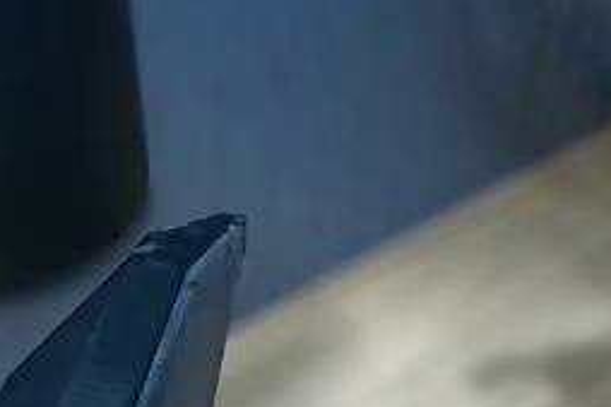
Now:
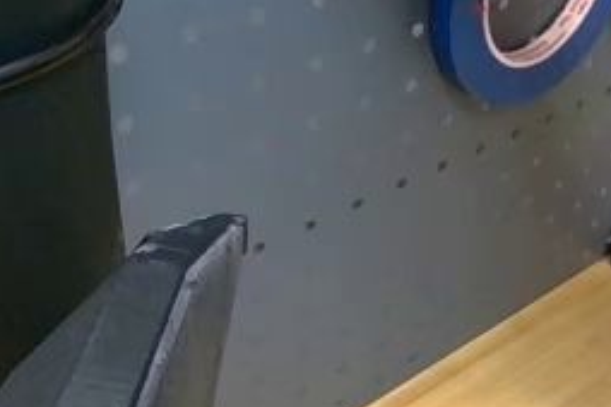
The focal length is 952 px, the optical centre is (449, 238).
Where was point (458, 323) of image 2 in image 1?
[476, 173]
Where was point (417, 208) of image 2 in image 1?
[440, 41]
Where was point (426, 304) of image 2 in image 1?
[445, 148]
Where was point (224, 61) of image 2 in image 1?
out of view
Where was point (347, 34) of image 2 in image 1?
out of view
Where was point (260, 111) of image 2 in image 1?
out of view
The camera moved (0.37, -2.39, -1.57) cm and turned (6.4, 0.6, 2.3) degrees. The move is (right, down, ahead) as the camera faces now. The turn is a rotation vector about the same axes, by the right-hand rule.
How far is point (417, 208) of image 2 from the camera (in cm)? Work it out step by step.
In image 1: (440, 41)
Lens distortion: small
Without the rotation = (440, 41) rotated by (-6.4, -0.6, -2.3) degrees = (425, 150)
Shift in y = 150 − 208 = -58 px
Pixels from centre = 150 − 238 = -88 px
Depth = (focal length × move down − pixels from centre × move ahead) ÷ shift = (952 × (-2.39) − (-88) × (-1.57)) ÷ (-58) = (-2275.28 − 138.16) ÷ (-58) = -2413.44 ÷ (-58) = 41.6 cm
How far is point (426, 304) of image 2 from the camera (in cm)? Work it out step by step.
In image 1: (445, 148)
Lens distortion: small
Without the rotation = (445, 148) rotated by (-6.4, -0.6, -2.3) degrees = (434, 255)
Shift in y = 255 − 304 = -49 px
Pixels from centre = 255 − 238 = 17 px
Depth = (focal length × move down − pixels from centre × move ahead) ÷ shift = (952 × (-2.39) − 17 × (-1.57)) ÷ (-49) = (-2275.28 − (-26.69)) ÷ (-49) = -2248.59 ÷ (-49) = 45.9 cm
